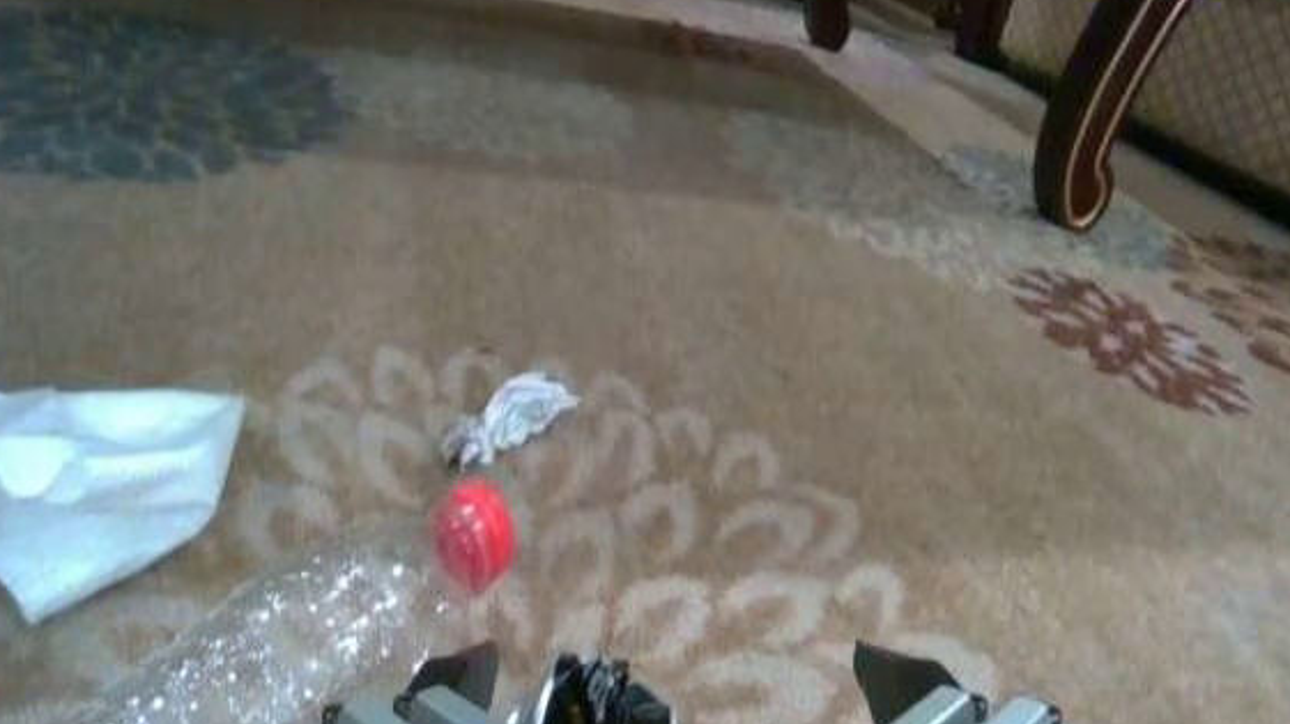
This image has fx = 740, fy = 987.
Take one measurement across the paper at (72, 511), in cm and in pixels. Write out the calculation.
Physical size ≈ 8.5 cm
Edges: (71, 604), (75, 394)
Apparent size = √((75 − 71)² + (604 − 394)²) = 210 px
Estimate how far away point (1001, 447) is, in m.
0.496
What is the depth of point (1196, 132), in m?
1.237
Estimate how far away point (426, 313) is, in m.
0.469
